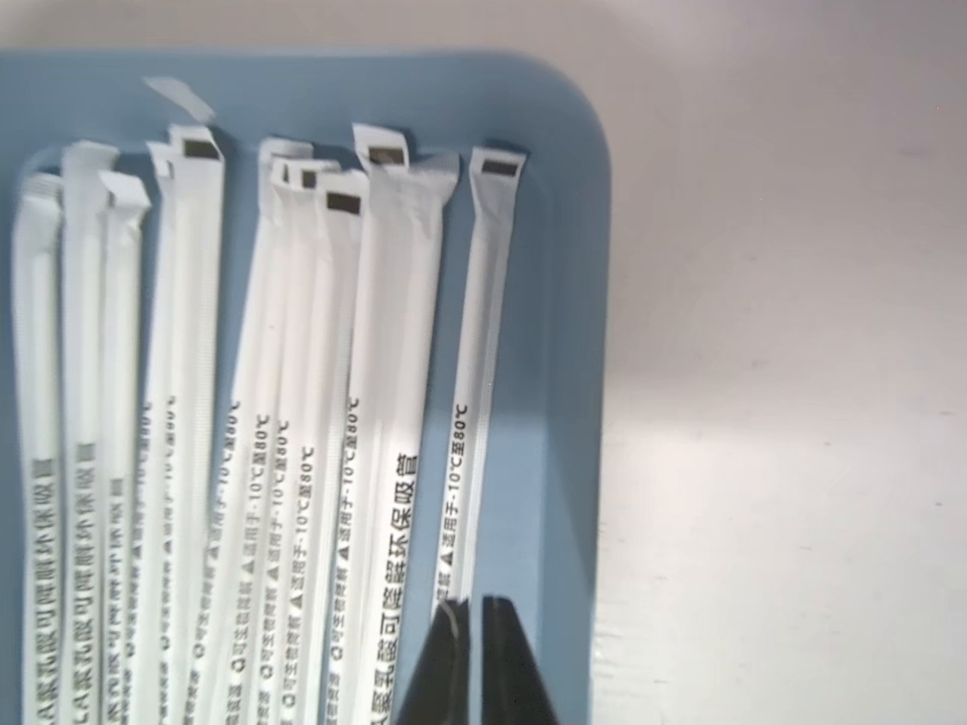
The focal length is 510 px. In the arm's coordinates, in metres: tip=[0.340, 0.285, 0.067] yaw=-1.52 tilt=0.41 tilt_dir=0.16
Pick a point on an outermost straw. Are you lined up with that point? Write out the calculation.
Outermost straw: pixel (480, 359)
Going straight down, the gripper lands at: (470, 511)
Offset right in the image ≈ 0.003 m
Offset up in the image ≈ 0.042 m
Image right, in the arm's axes = (cos(yaw), sin(yaw)) = (cos(-1.52), sin(-1.52)) = (0.051, -0.999)
Image up, in the arm's axes = (-sin(yaw), cos(yaw)) = (0.999, 0.051)
Move = offset right × image right + offset up × image up = 0.003 × (0.051, -0.999) + 0.042 × (0.999, 0.051) = (0.042, -0.001) m
Target = tip + move = (0.340, 0.285) + (0.042, -0.001) = (0.382, 0.284) m
Length of the move = √(0.042² + (-0.001)²) = 0.042 m
Lined up (within 0.02 m)? 0.042 ≥ 0.02, so no
